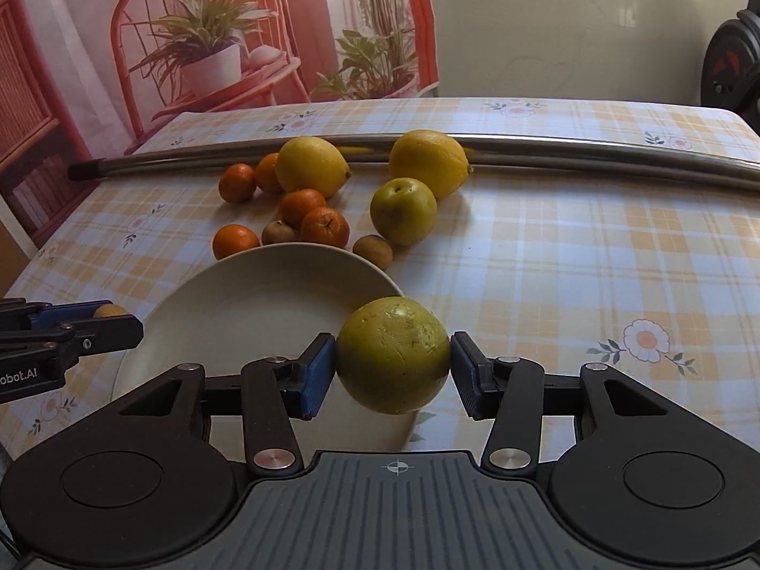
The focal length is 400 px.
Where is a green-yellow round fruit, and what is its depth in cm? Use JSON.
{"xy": [392, 352], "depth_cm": 12.5}
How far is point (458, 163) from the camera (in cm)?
29.3
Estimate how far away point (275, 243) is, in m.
0.288
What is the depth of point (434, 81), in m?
1.240
